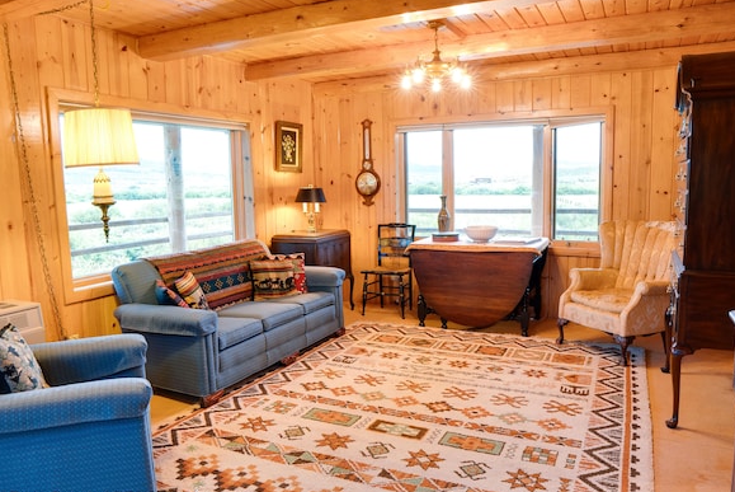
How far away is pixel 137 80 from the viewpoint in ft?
13.0

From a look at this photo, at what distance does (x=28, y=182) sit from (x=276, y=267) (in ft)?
5.69

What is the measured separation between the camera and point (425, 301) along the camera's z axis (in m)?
4.94

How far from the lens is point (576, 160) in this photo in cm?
515

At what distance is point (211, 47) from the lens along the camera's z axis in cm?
378

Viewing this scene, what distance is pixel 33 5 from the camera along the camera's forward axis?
2758mm

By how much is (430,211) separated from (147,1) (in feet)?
10.9

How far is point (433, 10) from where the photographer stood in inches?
122

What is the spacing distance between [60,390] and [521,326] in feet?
12.3

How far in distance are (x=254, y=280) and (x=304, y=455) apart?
1.93 metres

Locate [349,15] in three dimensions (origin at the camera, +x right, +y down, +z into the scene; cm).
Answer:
(-10, -132, 331)

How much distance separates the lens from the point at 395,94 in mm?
5706

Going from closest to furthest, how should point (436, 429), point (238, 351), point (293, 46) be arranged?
point (436, 429) < point (238, 351) < point (293, 46)

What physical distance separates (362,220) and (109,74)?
2908mm

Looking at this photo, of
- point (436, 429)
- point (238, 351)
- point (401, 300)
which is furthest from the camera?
point (401, 300)

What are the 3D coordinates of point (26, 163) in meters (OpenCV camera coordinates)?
(-1.96, -0.47, 3.29)

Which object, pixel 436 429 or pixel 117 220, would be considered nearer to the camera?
pixel 436 429

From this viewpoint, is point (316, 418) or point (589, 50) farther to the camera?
point (589, 50)

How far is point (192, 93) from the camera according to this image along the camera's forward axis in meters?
4.43

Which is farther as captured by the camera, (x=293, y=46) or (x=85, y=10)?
(x=293, y=46)

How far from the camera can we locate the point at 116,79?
12.5 ft

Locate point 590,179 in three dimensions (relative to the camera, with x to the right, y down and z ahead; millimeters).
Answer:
(1995, -589, 5131)

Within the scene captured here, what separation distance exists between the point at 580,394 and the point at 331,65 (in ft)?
10.2
